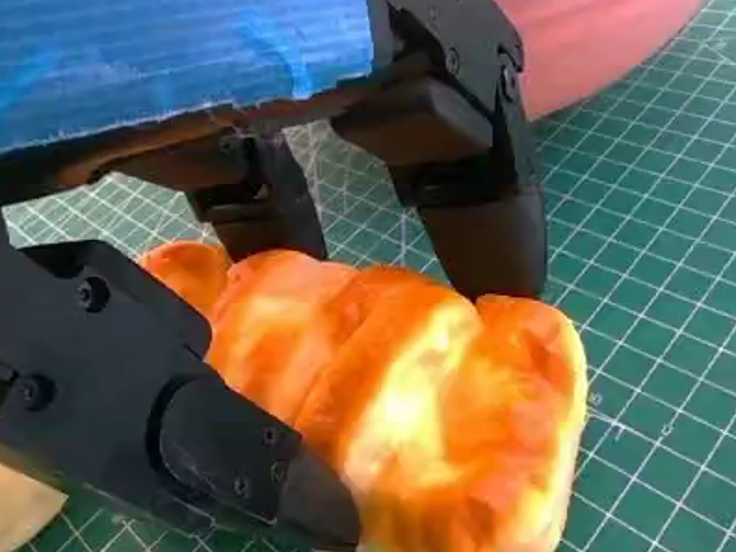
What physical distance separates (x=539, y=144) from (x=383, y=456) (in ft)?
0.46

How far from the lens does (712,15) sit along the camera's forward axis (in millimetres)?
250

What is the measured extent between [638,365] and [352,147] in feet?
0.41

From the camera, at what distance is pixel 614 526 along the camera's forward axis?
0.475 ft

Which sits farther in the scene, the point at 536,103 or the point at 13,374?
the point at 536,103

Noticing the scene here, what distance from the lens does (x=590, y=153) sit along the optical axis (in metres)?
0.22

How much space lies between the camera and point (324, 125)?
26.6cm

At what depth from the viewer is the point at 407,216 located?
22.1cm

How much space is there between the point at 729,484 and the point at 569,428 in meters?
0.04

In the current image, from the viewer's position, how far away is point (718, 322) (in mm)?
170

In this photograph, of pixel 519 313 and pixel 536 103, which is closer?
pixel 519 313

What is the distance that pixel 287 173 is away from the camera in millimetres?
148

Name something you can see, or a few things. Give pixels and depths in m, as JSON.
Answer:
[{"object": "bread", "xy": [389, 411], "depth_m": 0.124}]

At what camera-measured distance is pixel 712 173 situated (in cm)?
20.1

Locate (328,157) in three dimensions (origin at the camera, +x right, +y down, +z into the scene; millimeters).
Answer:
(-14, -42, 253)

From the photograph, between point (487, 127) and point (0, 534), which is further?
point (0, 534)

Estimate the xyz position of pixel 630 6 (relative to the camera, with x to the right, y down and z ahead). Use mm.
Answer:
(59, -61, 163)

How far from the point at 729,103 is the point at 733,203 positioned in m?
0.04
